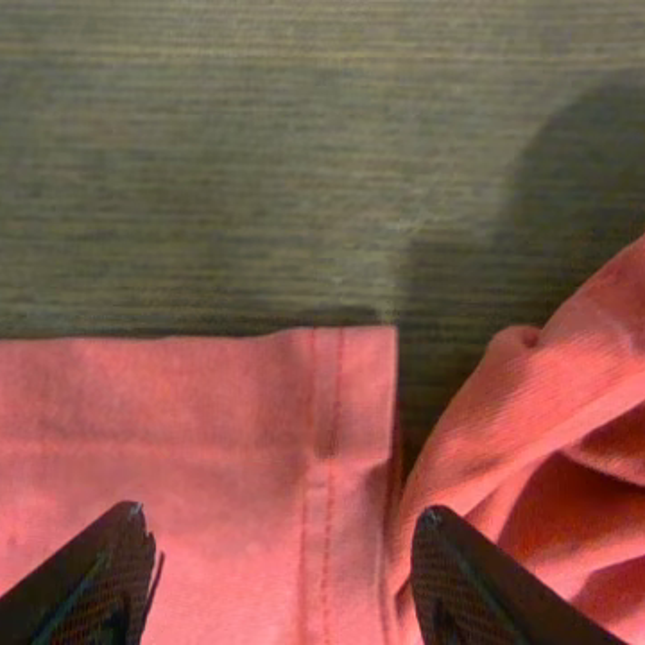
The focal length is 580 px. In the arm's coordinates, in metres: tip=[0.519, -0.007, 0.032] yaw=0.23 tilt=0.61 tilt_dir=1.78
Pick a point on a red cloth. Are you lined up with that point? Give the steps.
Red cloth: pixel (640, 448)
Where the gripper would land if lowered vertically: (277, 505)
Error right in the picture ≈ 0.073 m
Error up in the picture ≈ 0.014 m
Picture right, in the arm's axes = (cos(yaw), sin(yaw)) = (cos(0.23), sin(0.23)) = (0.974, 0.228)
Picture up, in the arm's axes = (-sin(yaw), cos(yaw)) = (-0.228, 0.974)
Move = error right * picture right + error up * picture up = 0.073 * (0.974, 0.228) + 0.014 * (-0.228, 0.974) = (0.068, 0.030) m
Target = tip + move = (0.519, -0.007) + (0.068, 0.030) = (0.587, 0.023) m
Length of the move = sqrt(0.068^2 + 0.030^2) = 0.074 m
Lined up (within 0.02 m)? 0.074 >= 0.02, so no
